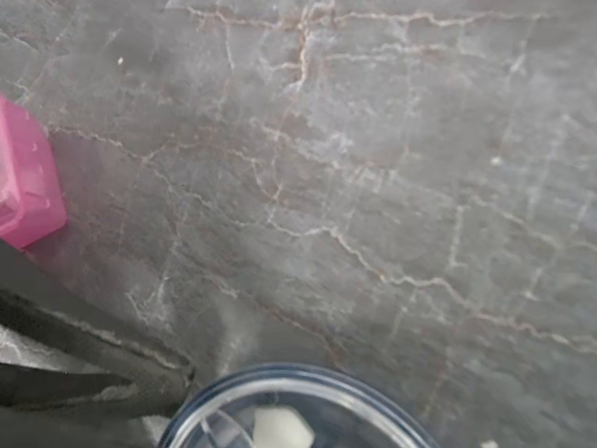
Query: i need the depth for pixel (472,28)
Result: 121 mm
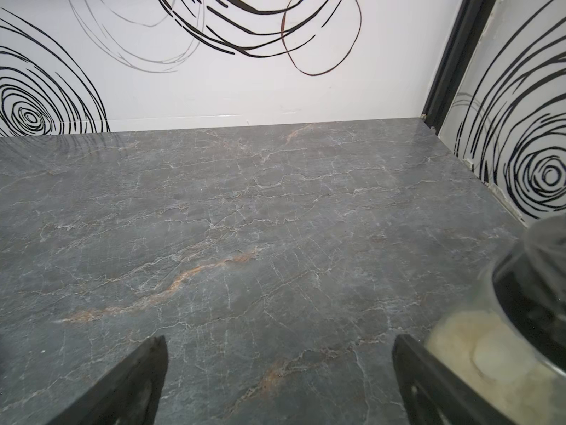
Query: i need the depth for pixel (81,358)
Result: 175 mm
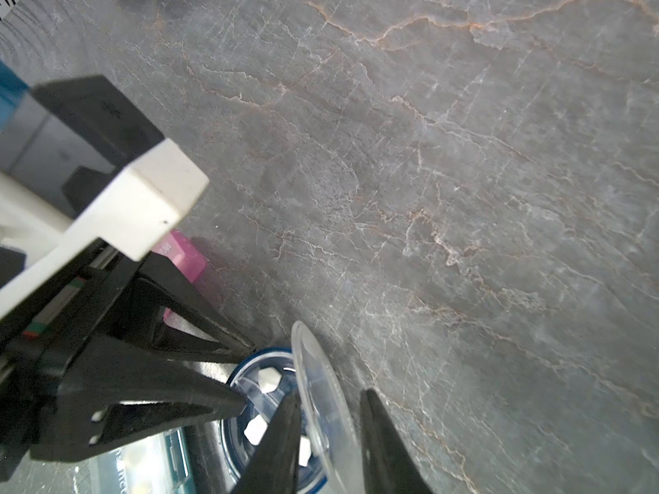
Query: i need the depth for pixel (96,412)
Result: 120 mm
